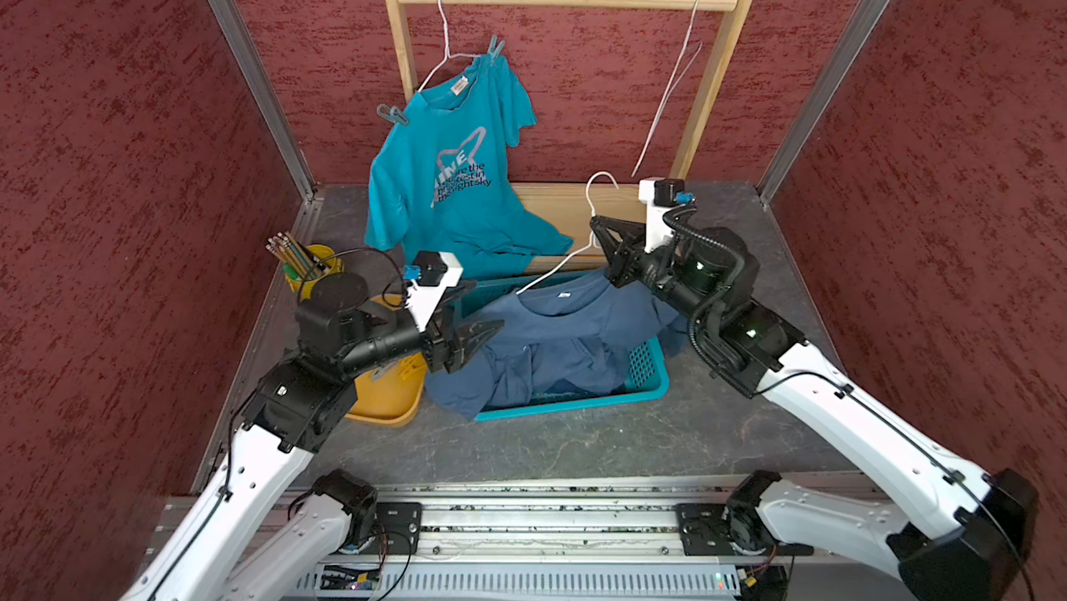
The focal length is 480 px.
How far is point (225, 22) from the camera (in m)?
0.899
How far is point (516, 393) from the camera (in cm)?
83.0
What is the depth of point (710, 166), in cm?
121.5
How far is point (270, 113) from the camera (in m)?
1.056
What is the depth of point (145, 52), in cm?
72.4
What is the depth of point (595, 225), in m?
0.675
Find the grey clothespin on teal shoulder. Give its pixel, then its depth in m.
(394, 115), 0.711 m
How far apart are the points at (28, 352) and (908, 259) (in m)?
1.268
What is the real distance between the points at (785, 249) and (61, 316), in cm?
135.3
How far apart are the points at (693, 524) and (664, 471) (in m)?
0.085
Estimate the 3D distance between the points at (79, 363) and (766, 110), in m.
1.299
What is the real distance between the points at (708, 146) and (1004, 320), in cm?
63.7
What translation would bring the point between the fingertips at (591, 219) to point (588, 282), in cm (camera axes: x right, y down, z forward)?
0.2, 9.4, 4.1
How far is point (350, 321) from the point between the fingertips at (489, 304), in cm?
19.8
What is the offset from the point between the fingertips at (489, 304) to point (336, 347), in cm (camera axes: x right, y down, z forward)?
-14.8, 2.2, -14.5
